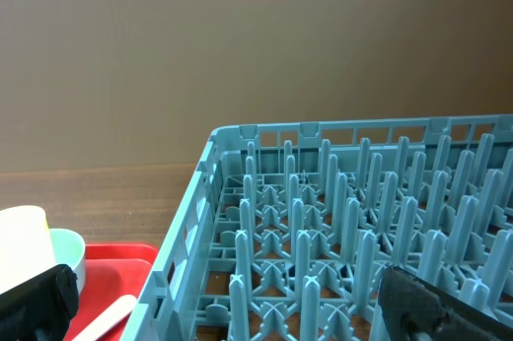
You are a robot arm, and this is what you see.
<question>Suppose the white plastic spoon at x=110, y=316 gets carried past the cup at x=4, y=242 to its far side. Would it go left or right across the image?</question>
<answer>left</answer>
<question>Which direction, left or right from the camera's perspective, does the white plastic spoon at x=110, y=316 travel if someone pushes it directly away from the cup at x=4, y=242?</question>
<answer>right</answer>
